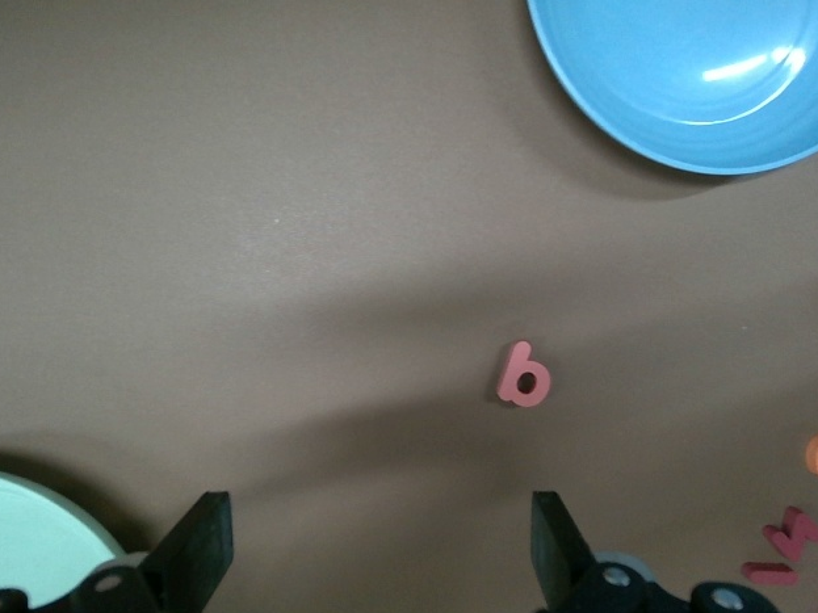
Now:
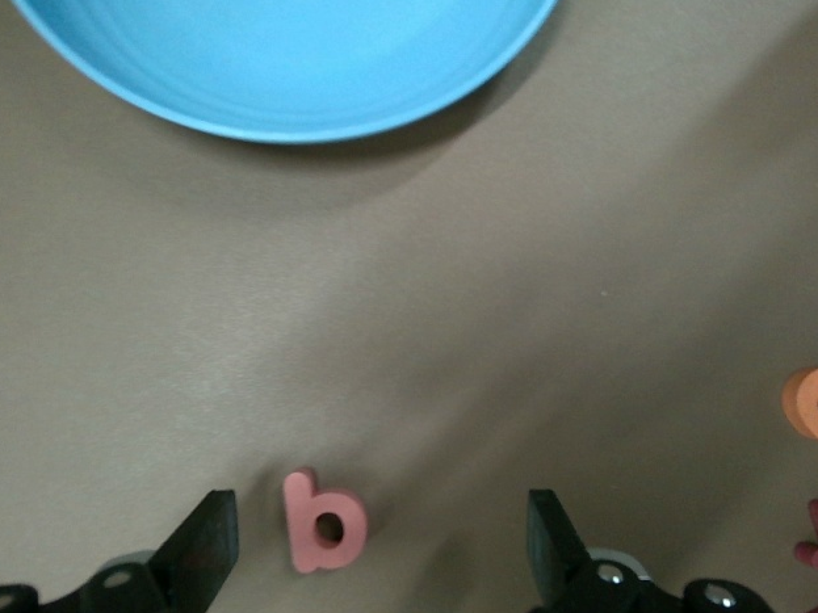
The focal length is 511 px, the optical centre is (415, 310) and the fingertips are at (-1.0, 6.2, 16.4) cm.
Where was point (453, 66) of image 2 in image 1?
[718, 146]
